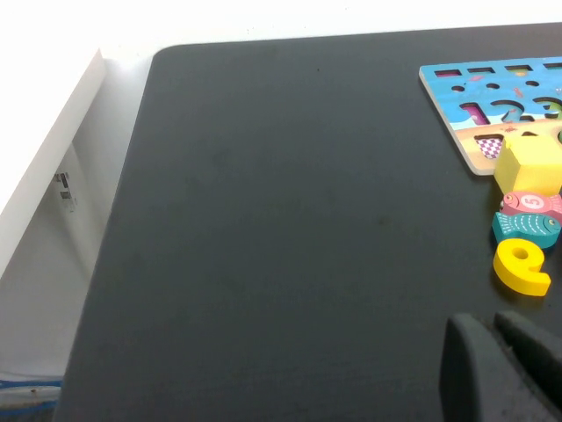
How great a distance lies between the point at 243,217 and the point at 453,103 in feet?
0.806

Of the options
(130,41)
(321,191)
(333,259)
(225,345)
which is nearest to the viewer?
(225,345)

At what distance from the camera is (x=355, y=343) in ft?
1.044

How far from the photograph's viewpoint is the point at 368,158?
0.456 metres

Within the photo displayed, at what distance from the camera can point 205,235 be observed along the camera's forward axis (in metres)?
0.390

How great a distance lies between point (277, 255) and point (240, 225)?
4.2 cm

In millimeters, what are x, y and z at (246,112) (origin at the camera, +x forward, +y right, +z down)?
(520, -36, -102)

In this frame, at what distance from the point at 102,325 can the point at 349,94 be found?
13.14 inches

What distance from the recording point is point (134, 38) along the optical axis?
24.81 inches

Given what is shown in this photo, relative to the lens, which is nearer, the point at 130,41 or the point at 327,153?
the point at 327,153

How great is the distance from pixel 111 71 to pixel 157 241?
351mm

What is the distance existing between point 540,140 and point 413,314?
18.9cm

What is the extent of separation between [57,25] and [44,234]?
29.0 centimetres

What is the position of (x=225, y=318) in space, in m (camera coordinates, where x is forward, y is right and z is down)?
(0.332, -0.036, 0.064)

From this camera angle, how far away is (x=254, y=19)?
629 mm

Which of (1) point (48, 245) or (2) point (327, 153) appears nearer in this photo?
(2) point (327, 153)

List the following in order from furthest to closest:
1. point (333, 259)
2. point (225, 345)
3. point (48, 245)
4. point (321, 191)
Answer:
point (48, 245), point (321, 191), point (333, 259), point (225, 345)

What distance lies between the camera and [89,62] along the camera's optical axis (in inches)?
22.79

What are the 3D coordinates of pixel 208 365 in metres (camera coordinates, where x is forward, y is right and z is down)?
(0.307, -0.043, 0.085)

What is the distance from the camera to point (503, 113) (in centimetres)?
49.2

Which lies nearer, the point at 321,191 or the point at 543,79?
the point at 321,191

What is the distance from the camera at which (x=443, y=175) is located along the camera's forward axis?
1.430 feet

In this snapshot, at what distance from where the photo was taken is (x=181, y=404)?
0.289 metres
